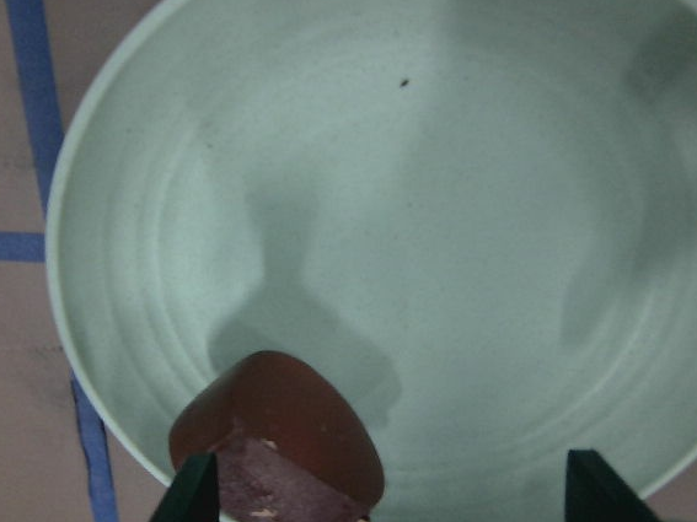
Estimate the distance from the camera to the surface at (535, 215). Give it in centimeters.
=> Estimated at 16.7 cm.
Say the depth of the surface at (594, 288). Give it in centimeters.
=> Estimated at 17.6 cm.
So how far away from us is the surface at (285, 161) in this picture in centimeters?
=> The camera is 16.1 cm from the surface at (285, 161).
